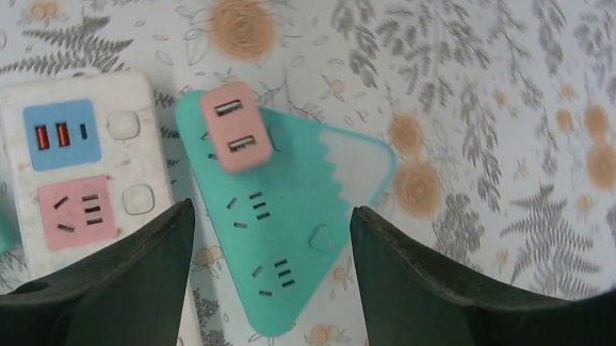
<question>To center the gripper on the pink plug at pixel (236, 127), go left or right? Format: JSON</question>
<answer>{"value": "left"}</answer>
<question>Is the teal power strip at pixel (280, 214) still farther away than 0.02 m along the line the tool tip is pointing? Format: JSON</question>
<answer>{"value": true}</answer>
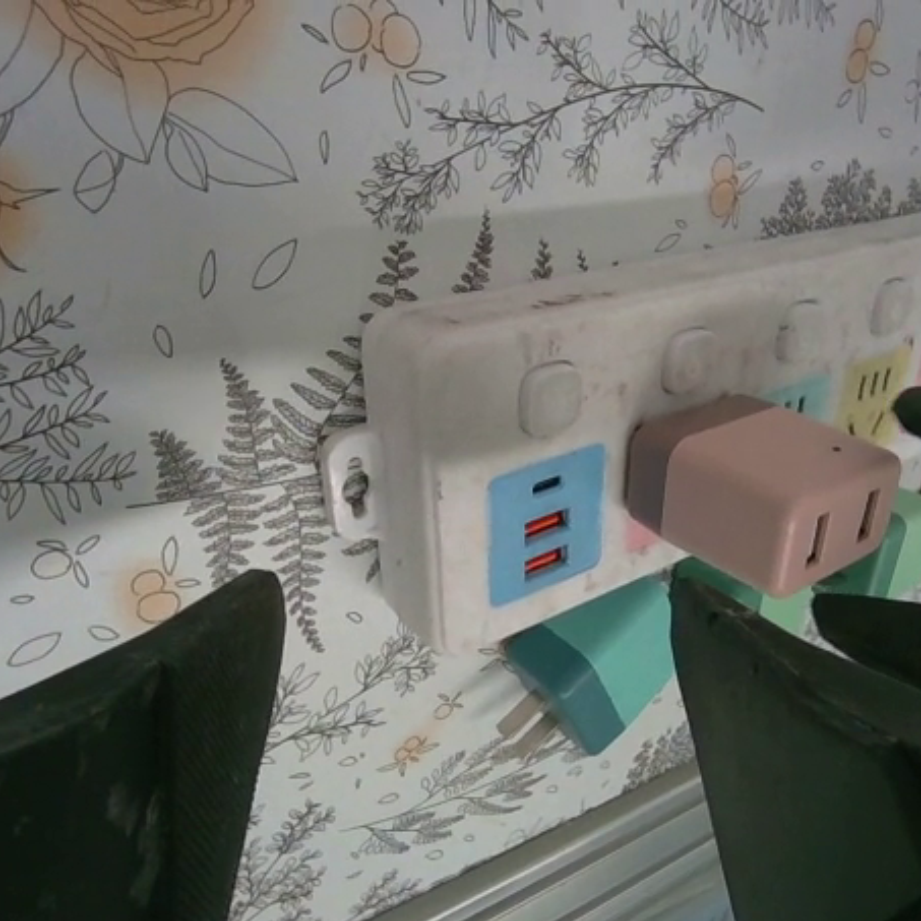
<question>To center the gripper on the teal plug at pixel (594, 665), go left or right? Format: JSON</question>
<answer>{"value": "right"}</answer>
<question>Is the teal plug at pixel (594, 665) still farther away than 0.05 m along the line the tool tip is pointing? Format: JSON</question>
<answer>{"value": false}</answer>
